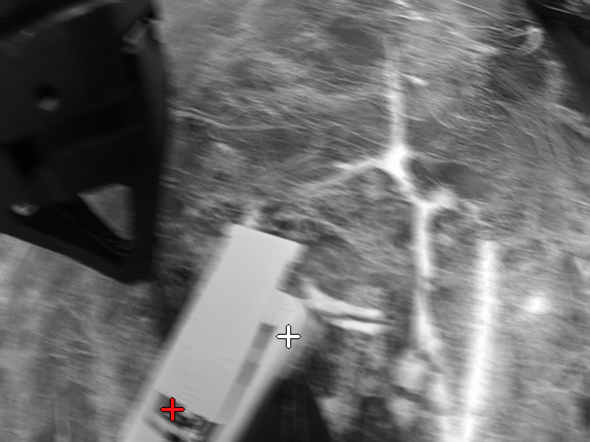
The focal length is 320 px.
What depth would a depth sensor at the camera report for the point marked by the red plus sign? Maybe 82 mm.
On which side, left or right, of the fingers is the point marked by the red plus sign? I'd say left.
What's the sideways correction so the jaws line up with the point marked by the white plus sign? 2 mm to the left.
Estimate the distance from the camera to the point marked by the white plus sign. That's 86 mm.
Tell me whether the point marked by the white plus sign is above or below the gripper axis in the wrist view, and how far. Approximately 23 mm up.
